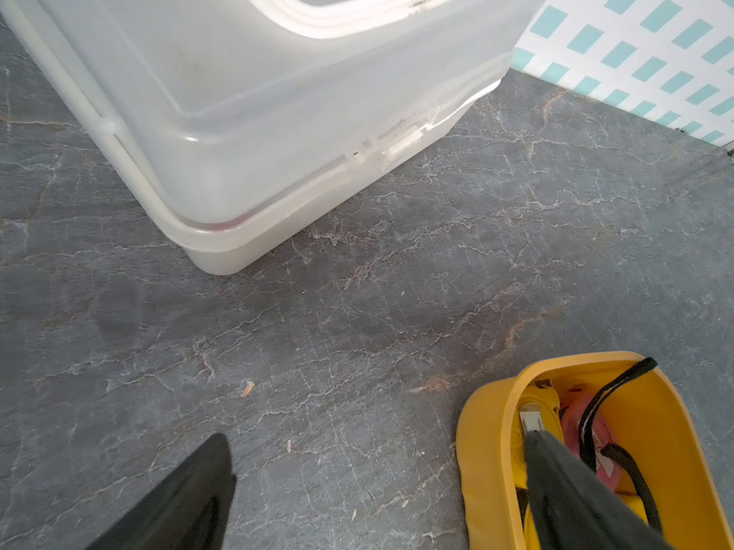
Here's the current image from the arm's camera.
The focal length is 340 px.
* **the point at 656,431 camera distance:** 9.3 in
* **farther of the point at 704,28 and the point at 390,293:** The point at 704,28
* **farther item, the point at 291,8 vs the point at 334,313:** The point at 334,313
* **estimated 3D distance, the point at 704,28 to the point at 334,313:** 21.8 in
